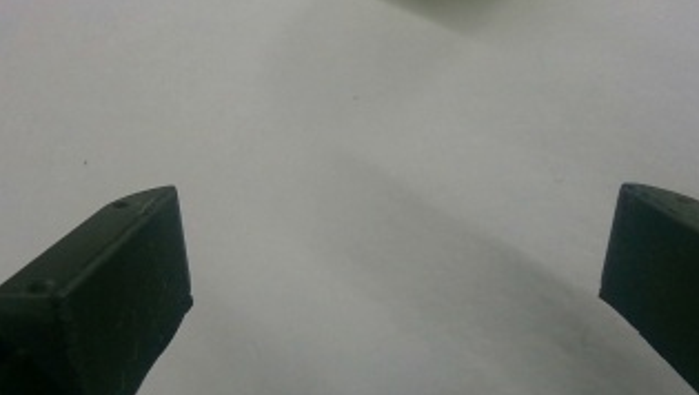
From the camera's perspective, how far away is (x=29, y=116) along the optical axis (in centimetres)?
21.7

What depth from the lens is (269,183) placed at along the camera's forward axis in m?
0.16

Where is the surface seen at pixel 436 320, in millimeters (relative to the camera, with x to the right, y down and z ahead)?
(23, 33, 127)

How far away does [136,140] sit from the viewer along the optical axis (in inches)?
7.48

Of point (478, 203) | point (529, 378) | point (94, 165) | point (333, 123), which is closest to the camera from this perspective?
point (529, 378)

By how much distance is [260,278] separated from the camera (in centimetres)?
14.9

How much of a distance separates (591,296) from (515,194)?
0.03 metres

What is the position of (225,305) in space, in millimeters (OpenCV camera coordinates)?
(-38, 33, 149)

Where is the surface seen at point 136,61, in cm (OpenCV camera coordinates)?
(-9.1, -5.8, 20.9)

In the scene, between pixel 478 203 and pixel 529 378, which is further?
pixel 478 203

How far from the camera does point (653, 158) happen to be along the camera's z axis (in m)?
0.13

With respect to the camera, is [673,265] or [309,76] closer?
[673,265]

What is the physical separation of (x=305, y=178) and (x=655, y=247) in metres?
0.10

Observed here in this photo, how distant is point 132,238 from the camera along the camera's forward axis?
76 mm

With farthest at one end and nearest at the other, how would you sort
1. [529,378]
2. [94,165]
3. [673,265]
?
[94,165] → [529,378] → [673,265]

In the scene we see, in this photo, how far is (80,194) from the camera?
187 millimetres

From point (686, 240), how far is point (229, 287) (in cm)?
12.1

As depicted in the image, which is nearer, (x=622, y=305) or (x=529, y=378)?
(x=622, y=305)

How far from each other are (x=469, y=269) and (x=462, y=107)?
5.3 centimetres

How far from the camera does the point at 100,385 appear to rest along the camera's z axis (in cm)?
6.7

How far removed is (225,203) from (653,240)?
12.7cm

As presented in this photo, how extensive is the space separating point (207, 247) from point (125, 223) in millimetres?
83

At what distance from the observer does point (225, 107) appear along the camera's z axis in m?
0.18
